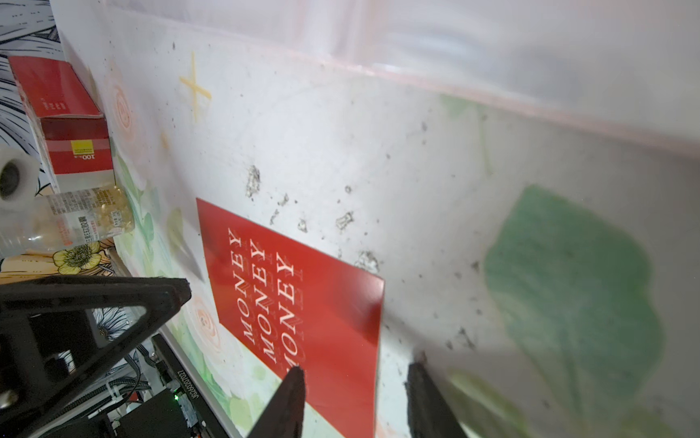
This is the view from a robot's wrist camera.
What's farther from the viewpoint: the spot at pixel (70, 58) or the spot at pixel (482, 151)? the spot at pixel (70, 58)
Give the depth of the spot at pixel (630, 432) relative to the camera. around 6.1 centimetres
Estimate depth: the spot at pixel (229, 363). around 23.4 centimetres
